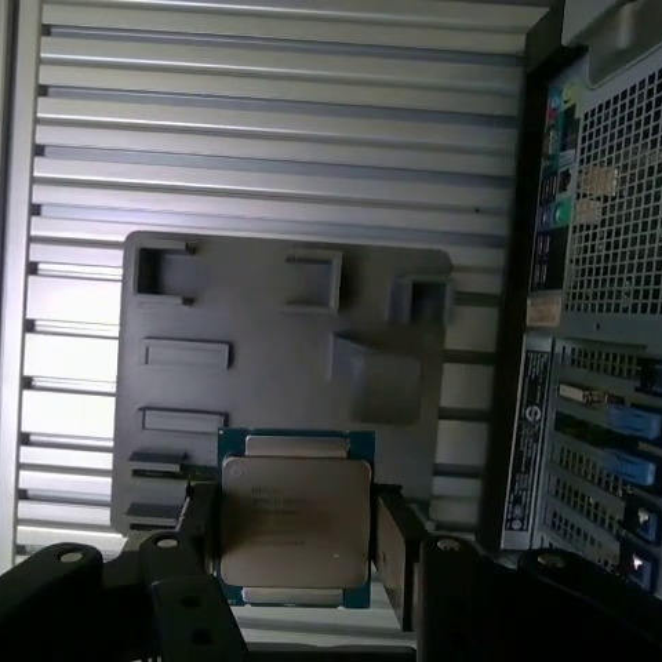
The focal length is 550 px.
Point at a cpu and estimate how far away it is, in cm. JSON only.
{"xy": [294, 516], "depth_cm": 15.6}
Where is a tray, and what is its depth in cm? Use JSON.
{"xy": [265, 297], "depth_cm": 36.2}
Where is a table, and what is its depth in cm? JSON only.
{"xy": [265, 124], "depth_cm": 36.3}
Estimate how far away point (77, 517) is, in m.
0.38
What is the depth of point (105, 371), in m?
0.38
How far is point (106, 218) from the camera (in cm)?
36.9
